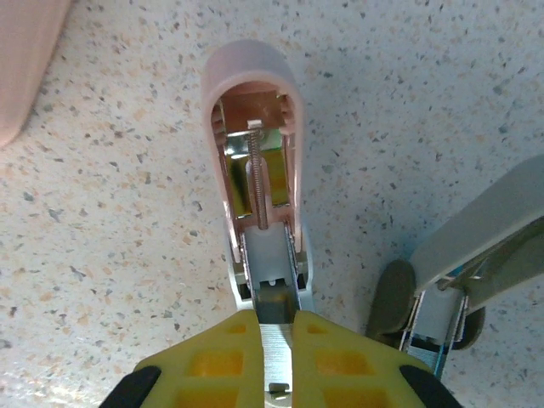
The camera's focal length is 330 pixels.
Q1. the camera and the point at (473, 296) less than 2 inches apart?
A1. No.

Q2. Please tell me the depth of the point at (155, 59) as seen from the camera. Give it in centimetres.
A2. 13.2 centimetres or so.

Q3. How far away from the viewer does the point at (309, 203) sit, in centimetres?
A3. Depth: 13.1 centimetres.

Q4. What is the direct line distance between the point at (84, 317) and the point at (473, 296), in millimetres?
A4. About 136 millimetres, straight-line.

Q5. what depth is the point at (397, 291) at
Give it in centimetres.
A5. It's 11.3 centimetres away.

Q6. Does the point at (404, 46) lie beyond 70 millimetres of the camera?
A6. Yes.

